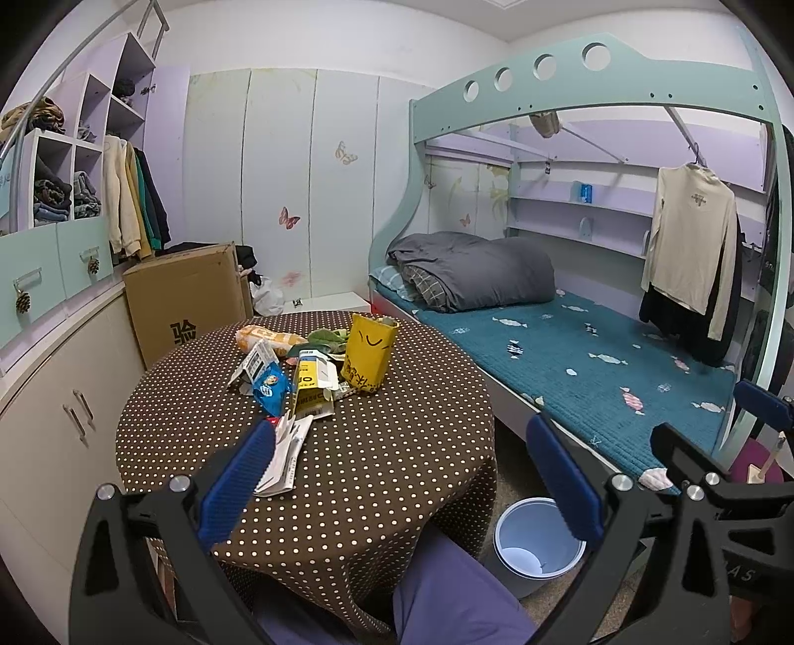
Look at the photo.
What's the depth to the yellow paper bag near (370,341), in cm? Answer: 37.4 cm
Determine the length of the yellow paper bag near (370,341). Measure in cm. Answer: 9.2 cm
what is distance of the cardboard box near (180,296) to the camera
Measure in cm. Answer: 86.7 cm
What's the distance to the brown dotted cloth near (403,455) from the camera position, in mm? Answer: 290 mm
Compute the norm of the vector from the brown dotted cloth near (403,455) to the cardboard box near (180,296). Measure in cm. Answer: 99.5 cm
